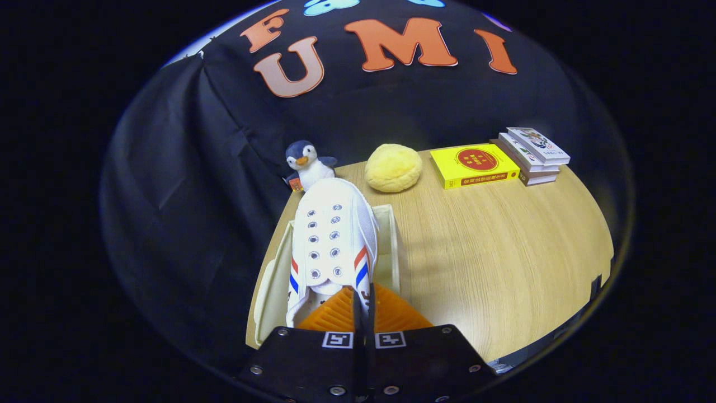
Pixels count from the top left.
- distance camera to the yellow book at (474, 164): 49 cm
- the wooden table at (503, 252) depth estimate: 32 cm
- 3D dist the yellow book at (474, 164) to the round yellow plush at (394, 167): 27 cm
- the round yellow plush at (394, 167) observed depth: 48 cm
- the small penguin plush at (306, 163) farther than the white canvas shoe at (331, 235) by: 39 cm
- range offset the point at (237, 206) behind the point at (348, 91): 22 cm
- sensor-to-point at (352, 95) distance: 60 cm
